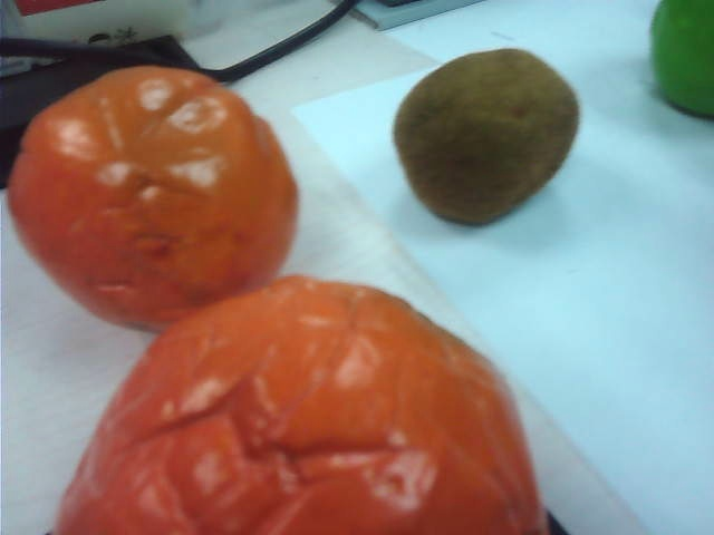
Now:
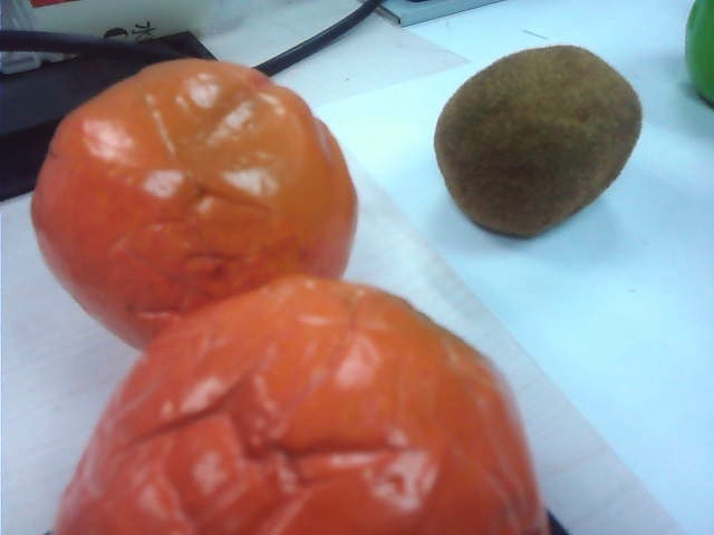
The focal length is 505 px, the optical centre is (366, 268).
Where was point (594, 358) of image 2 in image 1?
[527, 336]
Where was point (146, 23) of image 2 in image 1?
[128, 29]
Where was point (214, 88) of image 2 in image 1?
[161, 93]
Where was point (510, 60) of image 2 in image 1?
[456, 63]
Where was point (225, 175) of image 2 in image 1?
[168, 168]
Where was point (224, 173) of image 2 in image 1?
[167, 166]
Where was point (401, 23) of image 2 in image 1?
[378, 27]
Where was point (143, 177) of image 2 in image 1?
[95, 169]
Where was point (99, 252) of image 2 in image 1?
[59, 236]
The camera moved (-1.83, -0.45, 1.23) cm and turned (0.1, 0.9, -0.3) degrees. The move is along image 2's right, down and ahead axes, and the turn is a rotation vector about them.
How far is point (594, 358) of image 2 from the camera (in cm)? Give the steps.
In image 1: (527, 336)
Lens distortion: small
With the camera's turn undone = (527, 336) rotated by (-0.1, -0.9, 0.3) degrees = (518, 337)
Disparity in x = 518 − 594 = -76 px
Pixels from centre = 518 − 366 = 152 px
Depth = (focal length × move right − pixels from centre × move ahead) ÷ disparity = (505 × (-1.83) − 152 × 1.23) ÷ (-76) = (-924.15 − 186.96) ÷ (-76) = -1111.11 ÷ (-76) = 14.6 cm
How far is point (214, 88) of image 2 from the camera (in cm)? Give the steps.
In image 1: (161, 93)
Lens distortion: small
With the camera's turn undone = (161, 93) rotated by (-0.1, -0.9, 0.3) degrees = (153, 92)
Disparity in x = 153 − 214 = -61 px
Pixels from centre = 153 − 366 = -213 px
Depth = (focal length × move right − pixels from centre × move ahead) ÷ disparity = (505 × (-1.83) − (-213) × 1.23) ÷ (-61) = (-924.15 − (-261.99)) ÷ (-61) = -662.16 ÷ (-61) = 10.9 cm
